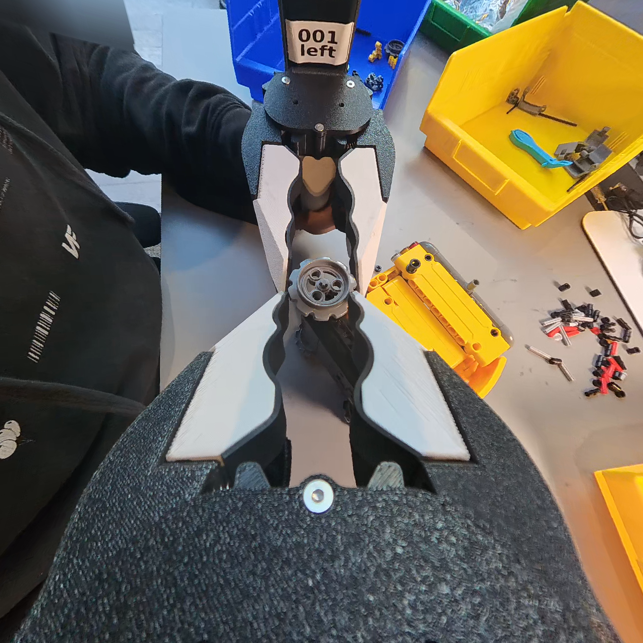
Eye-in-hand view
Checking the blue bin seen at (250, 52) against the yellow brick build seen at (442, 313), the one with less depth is the yellow brick build.
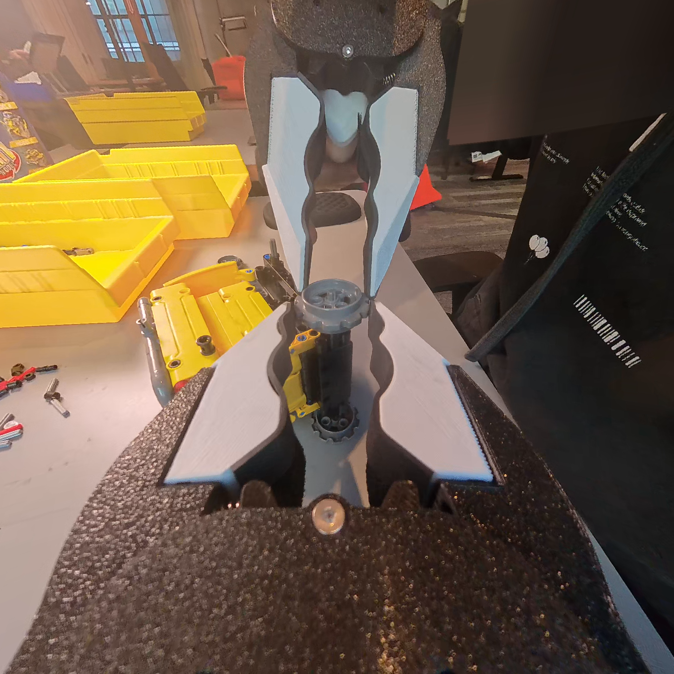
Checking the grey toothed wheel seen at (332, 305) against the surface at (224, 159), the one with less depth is the grey toothed wheel seen at (332, 305).
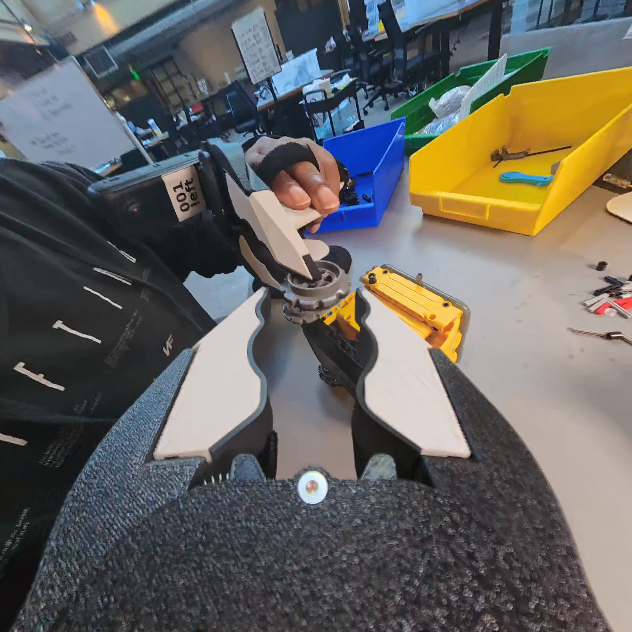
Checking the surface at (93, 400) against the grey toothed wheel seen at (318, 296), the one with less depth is the grey toothed wheel seen at (318, 296).
